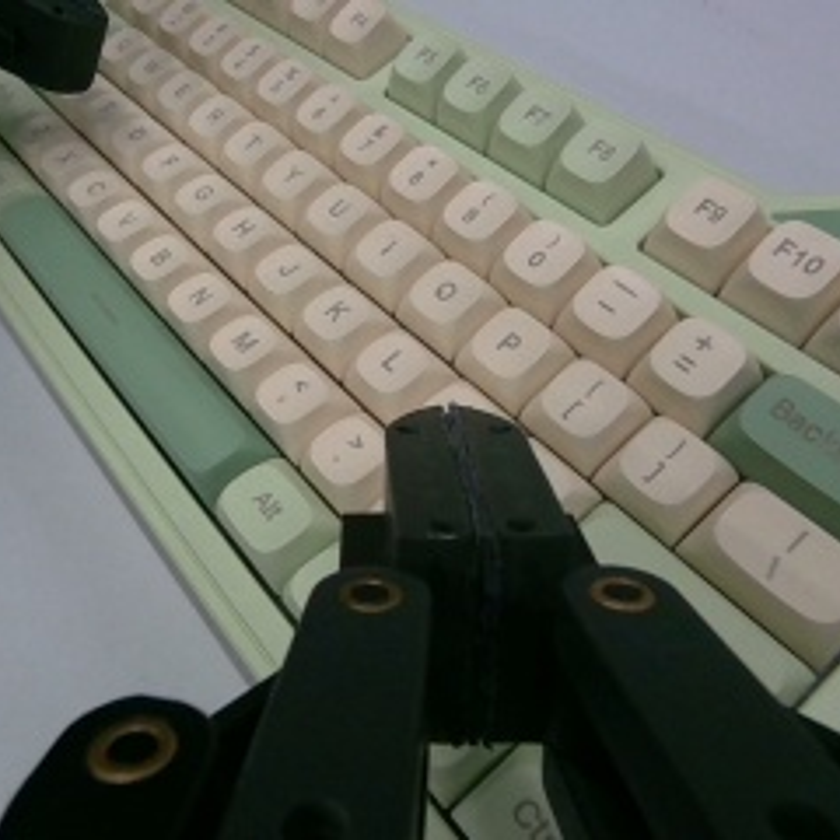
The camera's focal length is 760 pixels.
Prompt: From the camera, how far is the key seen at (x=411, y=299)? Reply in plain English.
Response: Looks like 161 mm.

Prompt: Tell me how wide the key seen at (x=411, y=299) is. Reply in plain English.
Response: That'd be about 17 mm.

